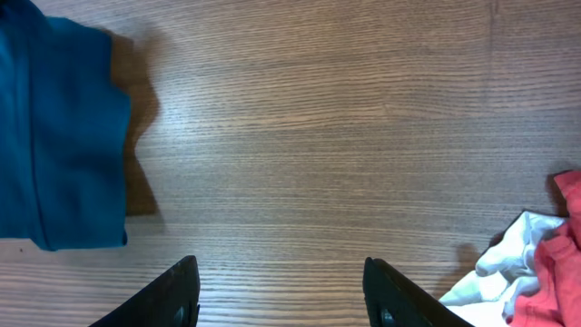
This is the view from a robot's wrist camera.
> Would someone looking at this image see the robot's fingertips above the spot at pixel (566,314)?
yes
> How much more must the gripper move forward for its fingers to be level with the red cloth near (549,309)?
8.6 cm
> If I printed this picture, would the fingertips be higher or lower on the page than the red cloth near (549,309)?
higher
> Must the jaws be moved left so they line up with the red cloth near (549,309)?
no
